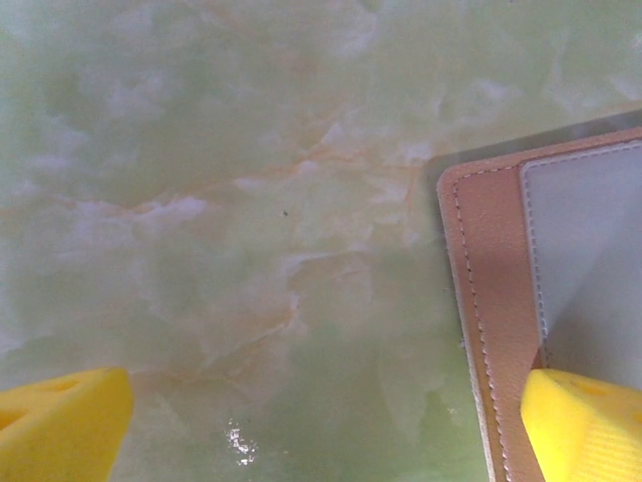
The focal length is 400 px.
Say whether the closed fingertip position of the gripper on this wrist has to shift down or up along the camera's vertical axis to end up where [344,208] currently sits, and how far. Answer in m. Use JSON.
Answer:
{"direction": "up", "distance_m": 0.038}

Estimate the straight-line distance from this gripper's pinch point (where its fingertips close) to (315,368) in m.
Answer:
0.005

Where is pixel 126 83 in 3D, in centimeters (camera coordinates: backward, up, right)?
(-9.9, 4.0, -4.9)

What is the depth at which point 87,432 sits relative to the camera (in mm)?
79

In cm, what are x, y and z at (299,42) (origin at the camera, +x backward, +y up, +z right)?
(-9.7, 4.9, -0.5)

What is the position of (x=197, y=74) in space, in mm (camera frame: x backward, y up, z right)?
(-98, 42, -31)

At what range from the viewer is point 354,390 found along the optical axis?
0.324 ft

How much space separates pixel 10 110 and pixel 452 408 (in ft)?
0.446

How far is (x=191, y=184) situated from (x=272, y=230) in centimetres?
2.4

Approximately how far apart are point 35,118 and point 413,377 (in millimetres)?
117

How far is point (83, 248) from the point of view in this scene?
10.1 cm

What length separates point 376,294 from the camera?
98mm

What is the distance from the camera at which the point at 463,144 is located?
0.314 feet

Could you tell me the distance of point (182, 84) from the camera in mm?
99

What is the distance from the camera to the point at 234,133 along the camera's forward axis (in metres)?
0.098

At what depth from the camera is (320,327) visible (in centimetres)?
9.9

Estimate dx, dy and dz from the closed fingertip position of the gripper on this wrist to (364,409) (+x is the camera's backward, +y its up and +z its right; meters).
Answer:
(-0.004, -0.013, 0.010)

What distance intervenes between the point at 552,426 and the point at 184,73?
0.385 ft

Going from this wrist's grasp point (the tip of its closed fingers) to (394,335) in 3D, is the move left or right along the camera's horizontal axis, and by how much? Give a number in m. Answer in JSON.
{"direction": "right", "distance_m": 0.017}

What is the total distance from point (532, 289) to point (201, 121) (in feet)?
0.291

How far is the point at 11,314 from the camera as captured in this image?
103 mm

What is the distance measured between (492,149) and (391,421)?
0.235 ft
